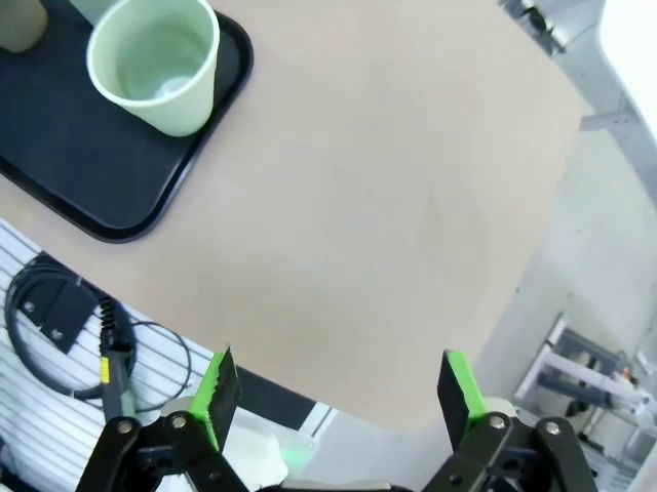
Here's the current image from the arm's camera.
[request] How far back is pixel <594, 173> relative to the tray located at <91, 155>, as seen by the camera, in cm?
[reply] ~139.1 cm
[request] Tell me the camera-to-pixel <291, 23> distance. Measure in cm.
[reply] ~35.1 cm
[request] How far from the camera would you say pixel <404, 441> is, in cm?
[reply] ~154.8 cm
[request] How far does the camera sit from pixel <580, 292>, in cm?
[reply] ~176.5 cm
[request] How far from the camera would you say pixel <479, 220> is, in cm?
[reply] ~44.6 cm
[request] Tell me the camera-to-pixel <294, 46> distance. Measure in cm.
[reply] ~35.6 cm
